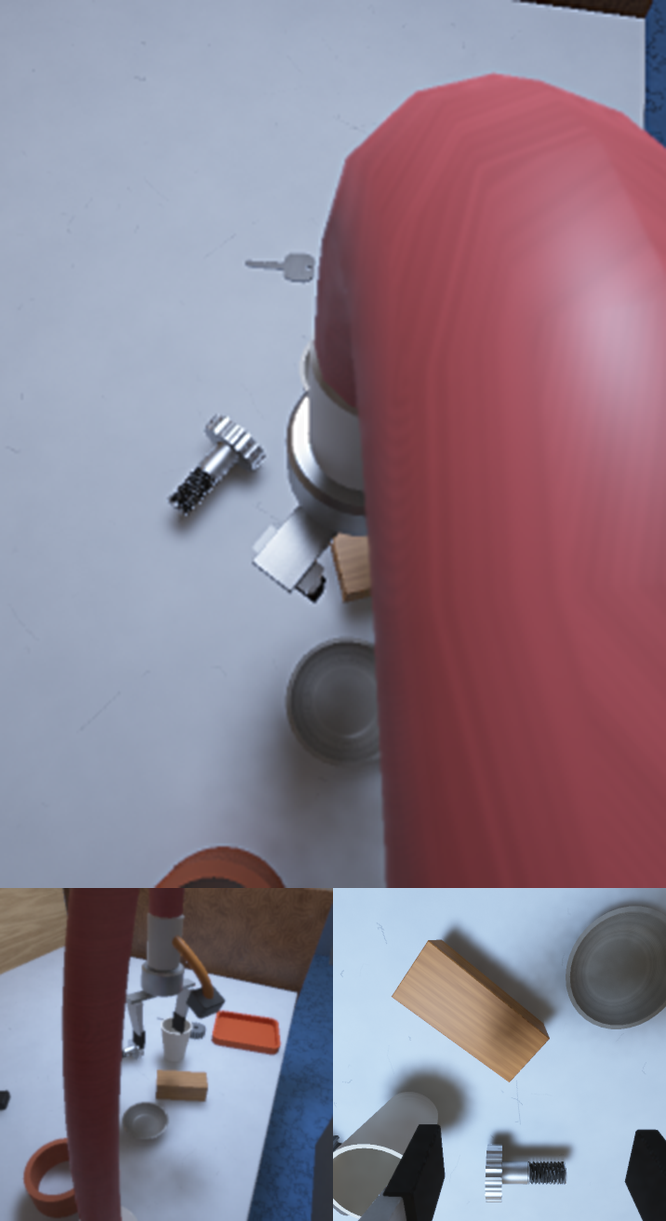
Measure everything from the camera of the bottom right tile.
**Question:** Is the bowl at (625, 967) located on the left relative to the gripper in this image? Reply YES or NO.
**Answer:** NO

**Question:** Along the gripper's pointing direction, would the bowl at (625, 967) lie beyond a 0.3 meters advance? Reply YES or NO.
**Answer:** NO

